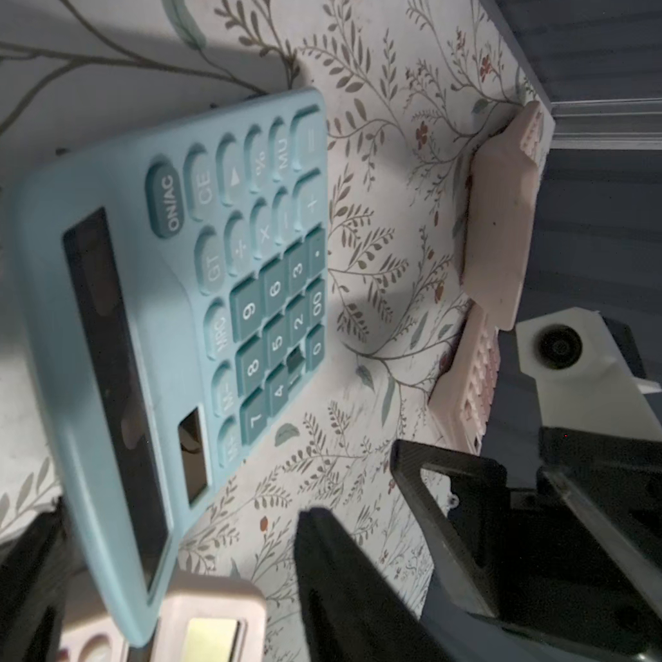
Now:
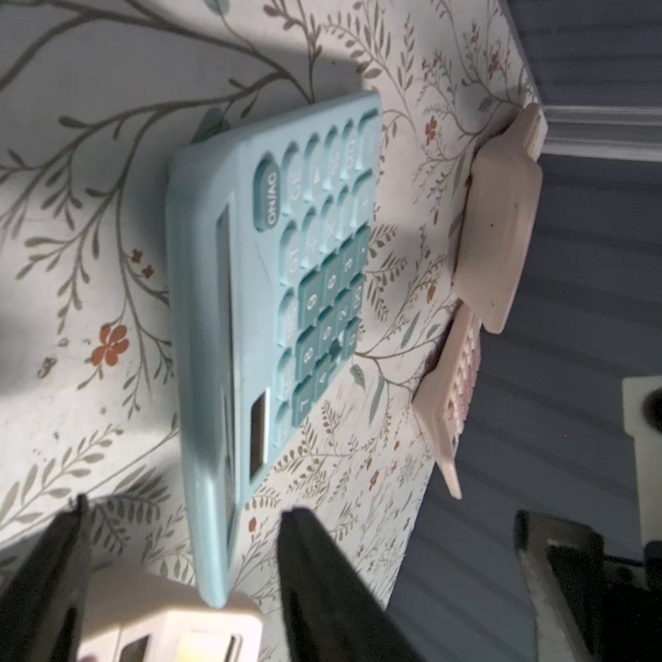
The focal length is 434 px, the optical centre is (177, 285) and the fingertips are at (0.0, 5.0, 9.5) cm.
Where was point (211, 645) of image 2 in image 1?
[218, 629]
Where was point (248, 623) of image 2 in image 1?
[252, 608]
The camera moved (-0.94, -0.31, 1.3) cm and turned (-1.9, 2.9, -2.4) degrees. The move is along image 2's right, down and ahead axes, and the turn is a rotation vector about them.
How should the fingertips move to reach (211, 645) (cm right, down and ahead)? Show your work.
Match in image 1: (218, 629)
Lens distortion: small
With the camera's turn undone = (218, 629) rotated by (1.9, -2.9, 2.4) degrees = (181, 606)
Disparity in y = 606 - 645 = -39 px
Pixels from centre = 606 - 285 = 321 px
Depth = (focal length * move down - pixels from centre * move ahead) / disparity = (434 * (-0.31) - 321 * 1.3) / (-39) = (-134.54 - 417.3) / (-39) = -551.84 / (-39) = 14.1 cm
Right of the camera ~ 1.1 cm
Down from the camera ~ 10.9 cm
From the fingertips = (right, down, depth) - fingertips = (1.1, 10.9, 14.1) - (0.0, 5.0, 9.5) = (1.1, 5.9, 4.6) cm
Between the fingers? no
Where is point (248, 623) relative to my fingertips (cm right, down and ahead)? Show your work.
Match in image 1: (252, 608)
Lens distortion: small
With the camera's turn undone = (252, 608) rotated by (1.9, -2.9, 2.4) degrees = (215, 586)
Disparity in y = 586 - 623 = -37 px
Pixels from centre = 586 - 285 = 301 px
Depth = (focal length * move down - pixels from centre * move ahead) / disparity = (434 * (-0.31) - 301 * 1.3) / (-37) = (-134.54 - 391.3) / (-37) = -525.84 / (-37) = 14.2 cm
Right of the camera ~ 2.3 cm
Down from the camera ~ 10.4 cm
From the fingertips = (right, down, depth) - fingertips = (2.3, 10.4, 14.2) - (0.0, 5.0, 9.5) = (2.3, 5.4, 4.7) cm
Between the fingers? no
